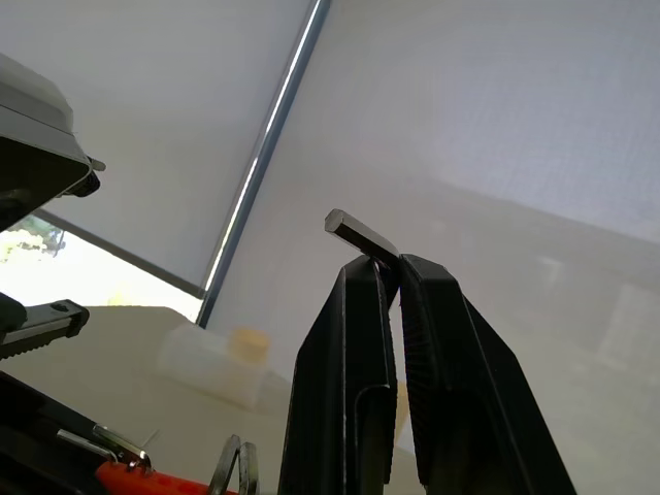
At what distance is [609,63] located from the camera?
0.632 metres

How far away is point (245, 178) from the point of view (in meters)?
0.997

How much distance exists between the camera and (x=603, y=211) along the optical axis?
0.628 meters

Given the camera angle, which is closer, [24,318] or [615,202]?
[24,318]

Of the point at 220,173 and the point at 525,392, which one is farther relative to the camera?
the point at 220,173

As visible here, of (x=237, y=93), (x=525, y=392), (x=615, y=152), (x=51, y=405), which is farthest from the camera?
(x=237, y=93)

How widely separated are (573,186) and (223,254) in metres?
0.752

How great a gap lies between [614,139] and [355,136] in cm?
45.3

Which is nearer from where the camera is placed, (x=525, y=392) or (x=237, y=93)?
(x=525, y=392)

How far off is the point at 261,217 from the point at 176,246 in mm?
240

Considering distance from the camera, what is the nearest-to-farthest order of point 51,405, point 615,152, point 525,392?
point 525,392 → point 51,405 → point 615,152

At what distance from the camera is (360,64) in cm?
85.7

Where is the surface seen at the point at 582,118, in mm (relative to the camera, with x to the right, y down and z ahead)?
(415, -209, 648)

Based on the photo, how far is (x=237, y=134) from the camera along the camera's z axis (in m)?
0.965

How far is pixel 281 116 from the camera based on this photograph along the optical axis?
3.141 ft

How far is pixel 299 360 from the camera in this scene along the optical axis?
0.068 m

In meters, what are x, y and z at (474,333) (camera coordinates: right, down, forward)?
(0.025, 0.014, 0.068)

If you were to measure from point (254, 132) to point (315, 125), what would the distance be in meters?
0.165

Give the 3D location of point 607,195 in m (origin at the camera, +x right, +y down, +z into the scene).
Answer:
(0.441, -0.081, 0.626)

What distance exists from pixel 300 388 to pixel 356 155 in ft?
2.689

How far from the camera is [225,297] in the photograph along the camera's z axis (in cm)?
98.7

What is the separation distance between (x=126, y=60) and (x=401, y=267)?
3.194 ft

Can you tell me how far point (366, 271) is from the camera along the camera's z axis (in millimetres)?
84
